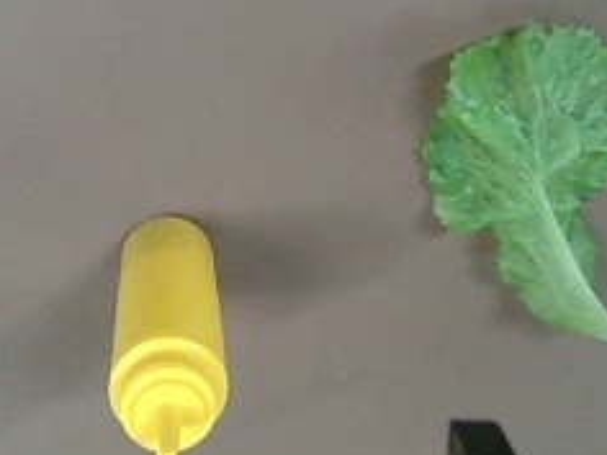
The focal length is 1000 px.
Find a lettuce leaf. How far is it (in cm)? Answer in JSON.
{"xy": [531, 158], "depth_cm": 50.0}
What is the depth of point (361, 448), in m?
0.57
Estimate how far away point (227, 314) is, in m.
0.54
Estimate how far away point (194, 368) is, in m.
0.39
